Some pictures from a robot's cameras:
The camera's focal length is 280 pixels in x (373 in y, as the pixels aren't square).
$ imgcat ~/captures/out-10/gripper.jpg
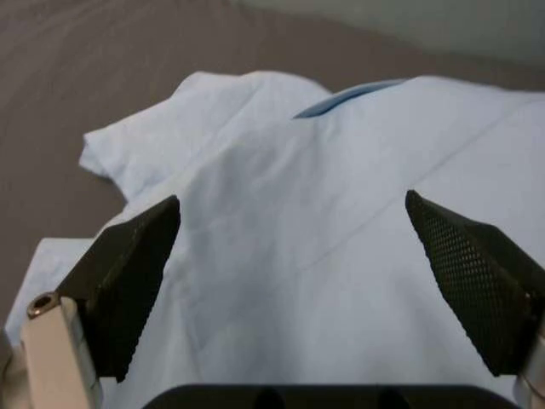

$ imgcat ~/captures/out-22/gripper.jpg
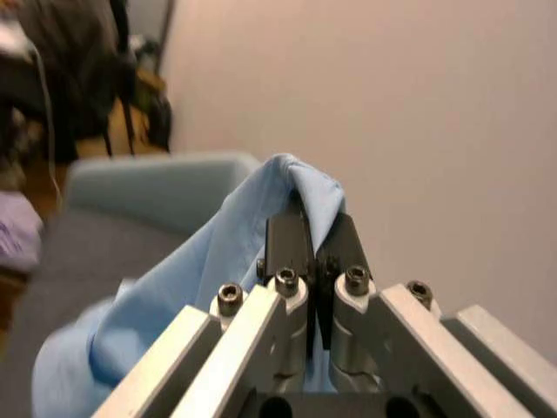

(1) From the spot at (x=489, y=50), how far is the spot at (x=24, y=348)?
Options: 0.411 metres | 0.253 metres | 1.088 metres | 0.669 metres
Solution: 1.088 metres
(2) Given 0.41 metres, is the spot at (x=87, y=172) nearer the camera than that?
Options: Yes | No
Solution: No
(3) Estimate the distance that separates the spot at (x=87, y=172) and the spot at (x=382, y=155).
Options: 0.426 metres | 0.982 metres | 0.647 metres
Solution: 0.982 metres
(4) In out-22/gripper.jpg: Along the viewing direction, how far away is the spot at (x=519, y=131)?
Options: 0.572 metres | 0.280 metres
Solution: 0.572 metres
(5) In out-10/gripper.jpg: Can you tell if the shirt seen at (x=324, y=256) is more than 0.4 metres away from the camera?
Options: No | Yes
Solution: No
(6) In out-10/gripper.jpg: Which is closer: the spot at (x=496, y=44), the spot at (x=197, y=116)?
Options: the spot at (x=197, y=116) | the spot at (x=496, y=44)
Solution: the spot at (x=197, y=116)
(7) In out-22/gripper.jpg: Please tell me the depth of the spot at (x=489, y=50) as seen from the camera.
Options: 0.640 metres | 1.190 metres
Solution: 0.640 metres
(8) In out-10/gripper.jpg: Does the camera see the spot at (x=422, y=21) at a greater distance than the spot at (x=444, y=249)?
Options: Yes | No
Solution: Yes
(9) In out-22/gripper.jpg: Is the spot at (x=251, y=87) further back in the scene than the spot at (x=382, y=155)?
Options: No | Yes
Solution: Yes
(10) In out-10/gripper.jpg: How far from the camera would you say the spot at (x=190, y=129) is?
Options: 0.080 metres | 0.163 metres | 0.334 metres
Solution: 0.334 metres
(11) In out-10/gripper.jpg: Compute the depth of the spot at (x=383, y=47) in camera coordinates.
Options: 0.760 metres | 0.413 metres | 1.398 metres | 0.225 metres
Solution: 0.413 metres
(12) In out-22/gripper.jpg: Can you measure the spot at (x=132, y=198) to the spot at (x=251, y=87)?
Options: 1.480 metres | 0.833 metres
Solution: 0.833 metres
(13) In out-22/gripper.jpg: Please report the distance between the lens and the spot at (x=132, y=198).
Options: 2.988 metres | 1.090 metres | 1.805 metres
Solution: 1.090 metres
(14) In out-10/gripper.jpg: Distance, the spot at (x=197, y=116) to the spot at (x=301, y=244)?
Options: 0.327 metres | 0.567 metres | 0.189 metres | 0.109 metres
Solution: 0.189 metres
